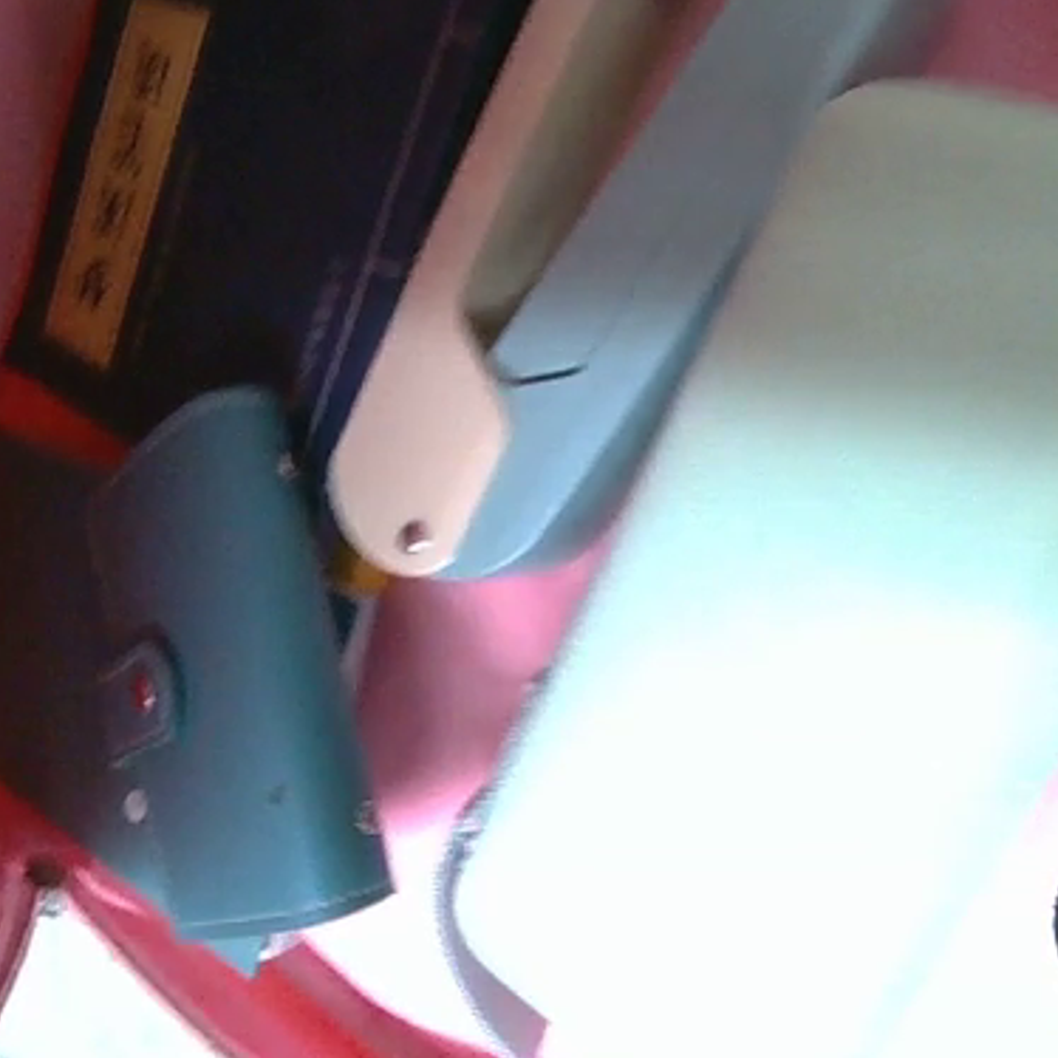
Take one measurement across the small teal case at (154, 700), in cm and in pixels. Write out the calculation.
Actual size ≈ 10.2 cm
Edge pixels: (107, 477), (206, 939)
Size in the image = √((206 − 107)² + (939 − 477)²) = 472 px
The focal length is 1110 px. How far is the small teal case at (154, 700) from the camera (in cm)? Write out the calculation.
Depth = focal length × actual size ÷ size in the image = 1110 × 10.2 ÷ 472 = 24.0 cm
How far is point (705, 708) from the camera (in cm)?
17.4
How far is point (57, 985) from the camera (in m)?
0.373
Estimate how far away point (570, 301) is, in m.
0.204
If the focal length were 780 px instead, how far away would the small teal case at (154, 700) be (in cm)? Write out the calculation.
Depth = focal length × actual size ÷ size in the image = 780 × 10.2 ÷ 472 = 16.9 cm
